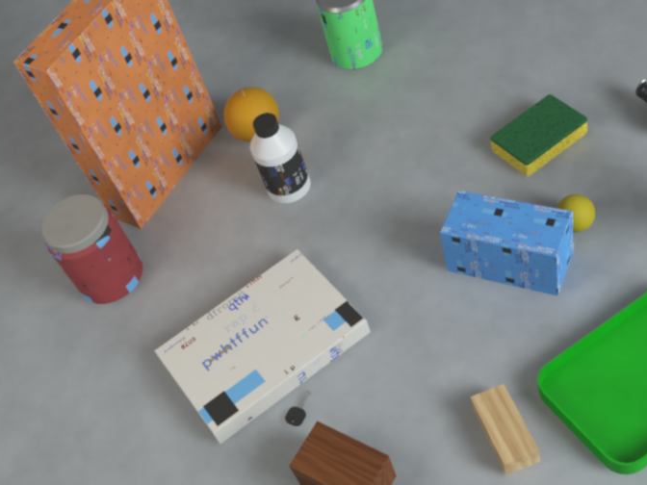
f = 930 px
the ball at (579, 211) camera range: 103 centimeters
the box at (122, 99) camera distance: 111 centimeters
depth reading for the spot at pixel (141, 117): 115 centimeters
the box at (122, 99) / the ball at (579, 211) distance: 55 centimeters
